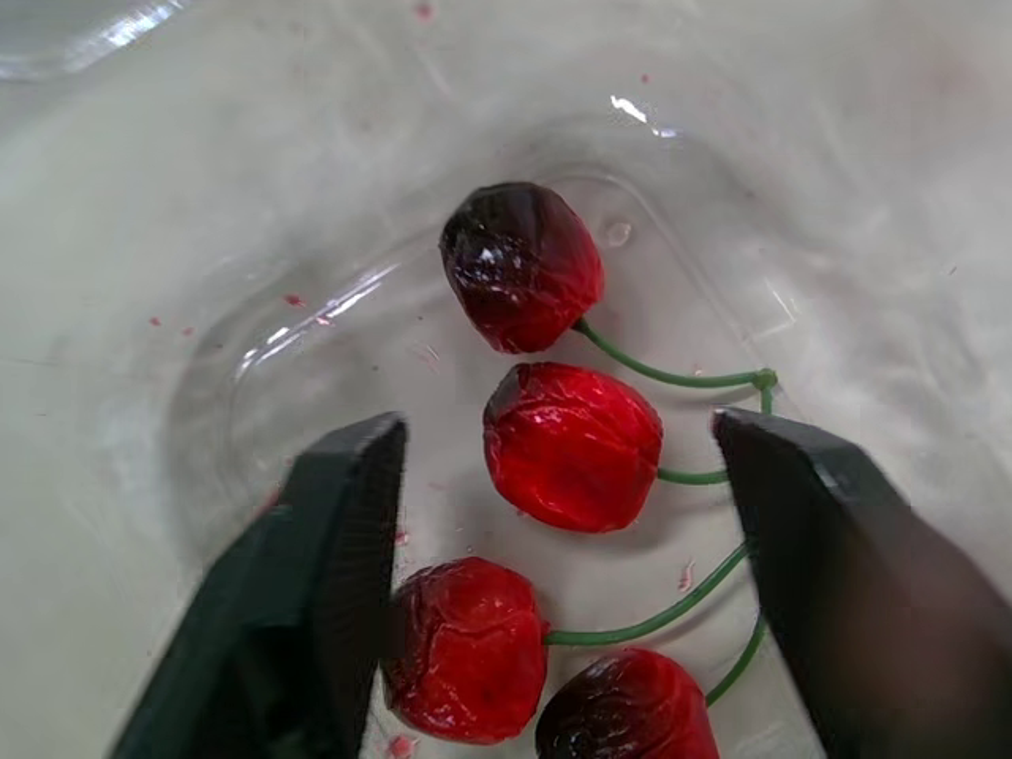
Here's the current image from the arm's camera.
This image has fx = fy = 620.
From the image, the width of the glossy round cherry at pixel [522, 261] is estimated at 1.1 in.
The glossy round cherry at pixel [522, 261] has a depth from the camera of 4.3 in.
